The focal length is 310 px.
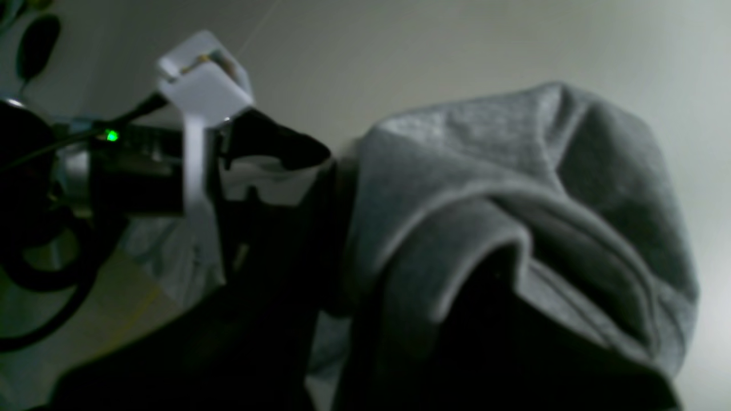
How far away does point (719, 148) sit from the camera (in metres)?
0.202

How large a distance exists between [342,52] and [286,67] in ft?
0.176

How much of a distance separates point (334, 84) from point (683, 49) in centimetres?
25.8

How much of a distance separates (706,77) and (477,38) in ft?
0.518

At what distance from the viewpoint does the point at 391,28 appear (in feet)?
0.872

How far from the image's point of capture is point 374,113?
254 millimetres

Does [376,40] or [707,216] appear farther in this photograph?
[376,40]

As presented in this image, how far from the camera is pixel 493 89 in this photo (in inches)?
9.37

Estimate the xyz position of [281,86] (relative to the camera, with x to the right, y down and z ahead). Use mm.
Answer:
(-77, -107, 281)

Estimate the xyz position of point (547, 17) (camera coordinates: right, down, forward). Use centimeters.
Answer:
(14.1, -14.7, 24.2)

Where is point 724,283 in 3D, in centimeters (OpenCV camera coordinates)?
(21.5, 4.7, 18.4)

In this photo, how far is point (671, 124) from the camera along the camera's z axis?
8.24 inches

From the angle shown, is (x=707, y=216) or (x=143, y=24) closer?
(x=707, y=216)

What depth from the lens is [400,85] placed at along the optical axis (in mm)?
253

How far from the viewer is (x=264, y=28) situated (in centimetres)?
29.8

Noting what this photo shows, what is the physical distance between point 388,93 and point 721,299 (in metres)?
0.254

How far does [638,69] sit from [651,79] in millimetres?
11

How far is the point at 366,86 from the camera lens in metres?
0.260

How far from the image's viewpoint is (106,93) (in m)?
0.347

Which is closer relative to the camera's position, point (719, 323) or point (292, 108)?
point (719, 323)

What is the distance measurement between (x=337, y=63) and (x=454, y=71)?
0.324 ft
